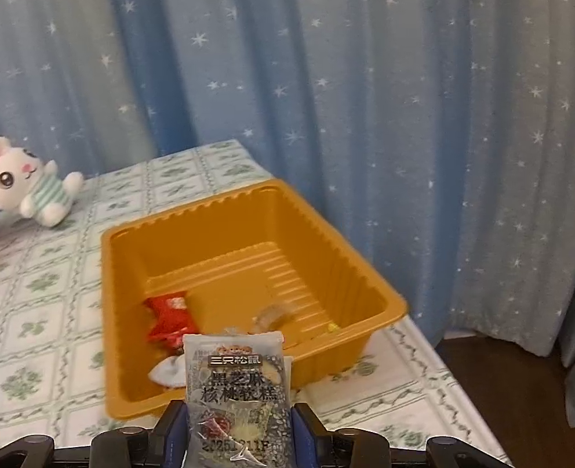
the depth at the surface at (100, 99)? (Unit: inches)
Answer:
The surface at (100, 99) sits about 30.2 inches away.
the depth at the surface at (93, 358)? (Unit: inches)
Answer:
The surface at (93, 358) sits about 14.4 inches away.
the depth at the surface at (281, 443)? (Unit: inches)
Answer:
The surface at (281, 443) sits about 4.7 inches away.
